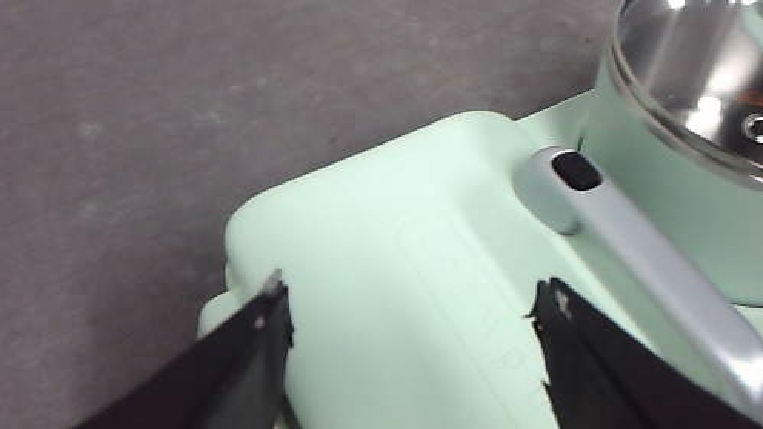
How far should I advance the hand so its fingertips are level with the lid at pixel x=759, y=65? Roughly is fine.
8in

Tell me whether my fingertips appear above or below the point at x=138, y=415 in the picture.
above

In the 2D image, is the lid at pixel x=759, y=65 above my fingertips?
yes

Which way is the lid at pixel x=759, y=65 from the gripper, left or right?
right

